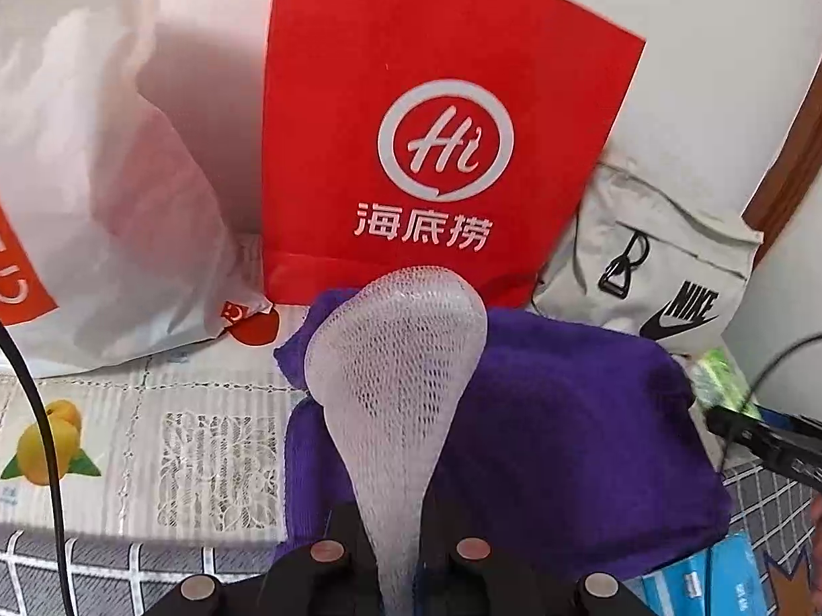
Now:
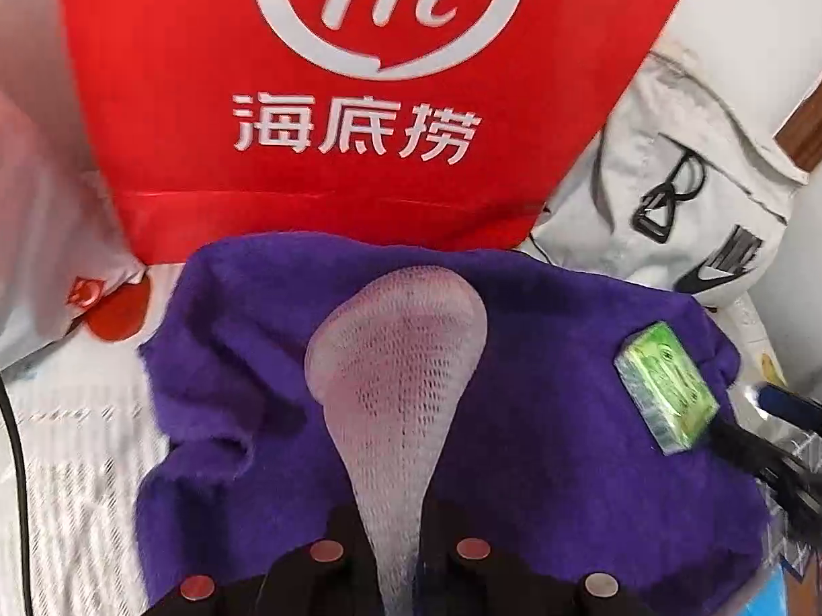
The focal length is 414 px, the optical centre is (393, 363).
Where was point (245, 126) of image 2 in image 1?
[361, 221]
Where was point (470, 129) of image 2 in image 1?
[486, 229]
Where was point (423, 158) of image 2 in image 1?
[460, 246]
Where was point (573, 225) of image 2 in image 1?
[560, 291]
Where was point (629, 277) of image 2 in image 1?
[603, 325]
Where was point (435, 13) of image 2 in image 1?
[467, 165]
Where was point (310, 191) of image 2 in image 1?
[393, 263]
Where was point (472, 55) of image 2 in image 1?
[487, 187]
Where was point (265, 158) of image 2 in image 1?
[370, 241]
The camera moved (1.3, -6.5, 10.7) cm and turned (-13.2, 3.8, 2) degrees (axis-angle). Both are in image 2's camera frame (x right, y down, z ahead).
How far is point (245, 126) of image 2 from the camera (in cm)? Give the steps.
Same point in image 1: (361, 221)
Lens distortion: too large to triangulate
Estimated depth ≈ 13.0 cm
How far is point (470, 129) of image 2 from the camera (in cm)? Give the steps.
Same point in image 1: (486, 229)
Lens distortion: too large to triangulate
Estimated depth ≈ 14.6 cm
